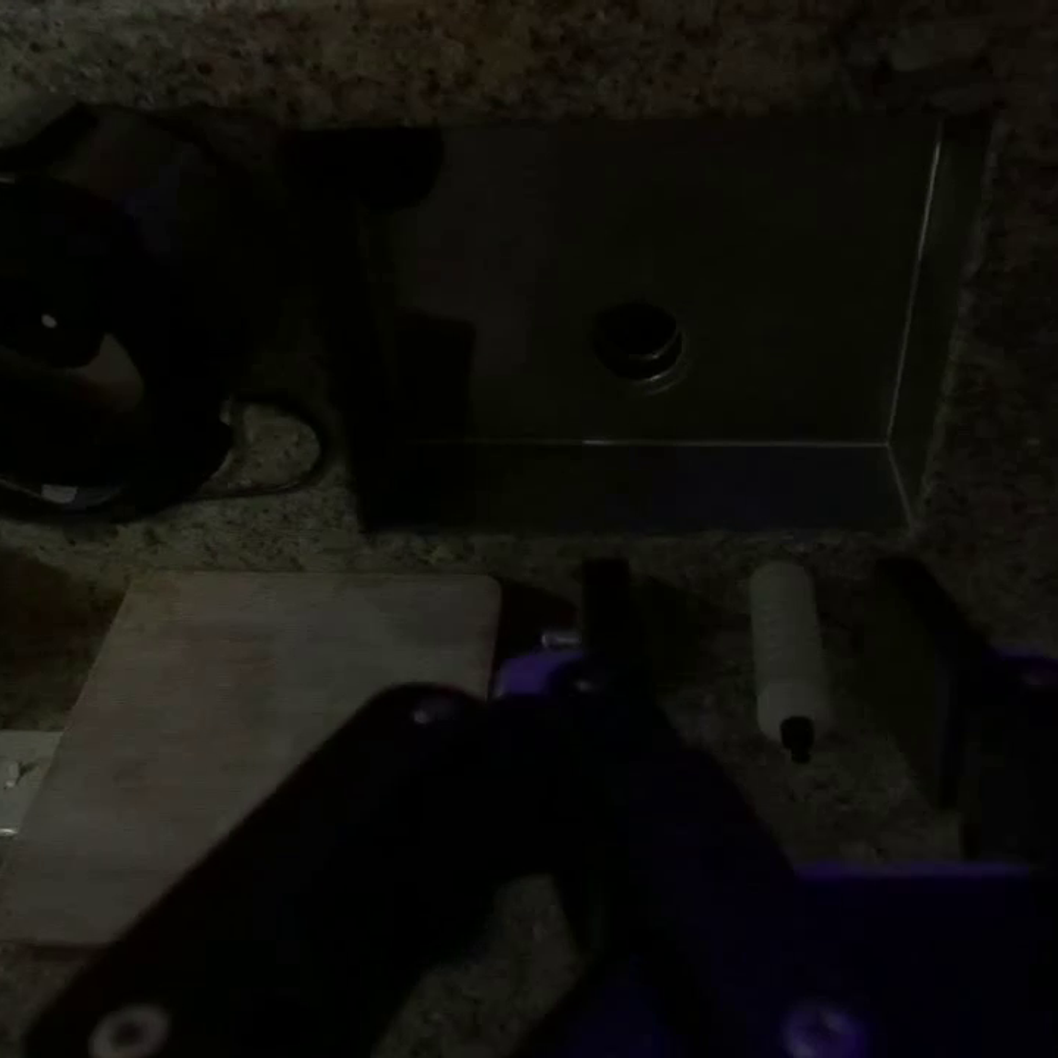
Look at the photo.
Is the claim 'the white bottle at pixel (786,648) is not on the left side of the photo' correct? Answer: yes
If a spotlight crossed the photo starting at the left edge, would it light the pale cutting board at pixel (250,691) before or after lighting the centre? Answer: before
In normalised coordinates running from -1 at the right edge to +1 at the left edge, is the white bottle at pixel (786,648)'s horizontal coordinate negative or positive? Answer: negative
If the pale cutting board at pixel (250,691) were pushed directly toward the centre of the photo, which way would it move in the image, left or right? Answer: right
